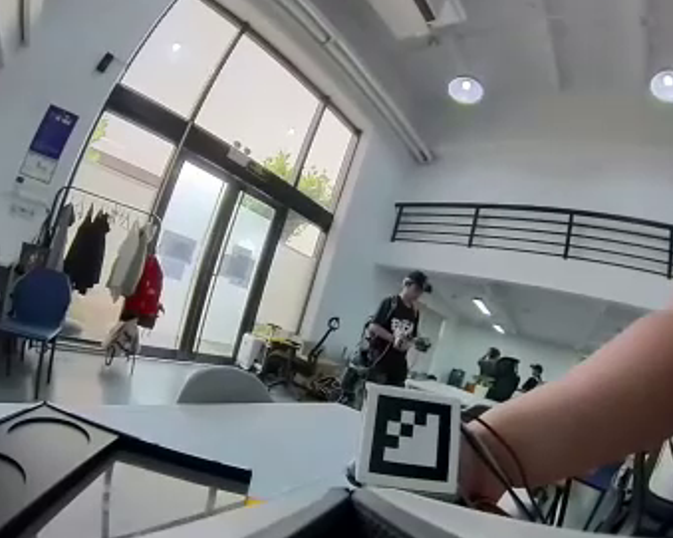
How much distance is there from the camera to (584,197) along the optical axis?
385.9 centimetres

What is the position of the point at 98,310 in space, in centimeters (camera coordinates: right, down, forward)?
(-252.6, 31.7, 273.2)

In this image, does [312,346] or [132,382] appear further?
[312,346]

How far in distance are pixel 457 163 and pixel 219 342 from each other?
5063 mm

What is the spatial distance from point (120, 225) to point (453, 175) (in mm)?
5169

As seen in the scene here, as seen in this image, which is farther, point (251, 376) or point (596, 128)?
point (596, 128)

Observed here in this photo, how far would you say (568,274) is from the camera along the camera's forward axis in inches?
145.08

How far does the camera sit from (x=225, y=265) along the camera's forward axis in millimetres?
3833

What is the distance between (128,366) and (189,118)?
2.83 meters

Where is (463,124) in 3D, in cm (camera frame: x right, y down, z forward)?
(238.3, -289.4, 553.9)

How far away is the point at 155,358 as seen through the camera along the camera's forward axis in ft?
10.45

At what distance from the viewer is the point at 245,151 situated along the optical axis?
12.671ft

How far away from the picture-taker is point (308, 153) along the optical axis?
184.14 inches

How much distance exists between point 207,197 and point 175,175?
474 millimetres

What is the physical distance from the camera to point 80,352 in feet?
8.16

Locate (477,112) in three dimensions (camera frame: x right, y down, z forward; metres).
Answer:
(2.655, -3.166, 5.473)

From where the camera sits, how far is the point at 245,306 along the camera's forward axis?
4068 mm

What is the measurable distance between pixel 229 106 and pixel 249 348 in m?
3.12

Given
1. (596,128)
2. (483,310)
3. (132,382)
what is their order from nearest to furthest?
1. (132,382)
2. (596,128)
3. (483,310)

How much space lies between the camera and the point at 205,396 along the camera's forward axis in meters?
0.65

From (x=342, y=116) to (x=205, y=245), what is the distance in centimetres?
317.4

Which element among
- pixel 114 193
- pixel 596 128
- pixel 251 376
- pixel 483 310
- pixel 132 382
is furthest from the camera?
pixel 483 310
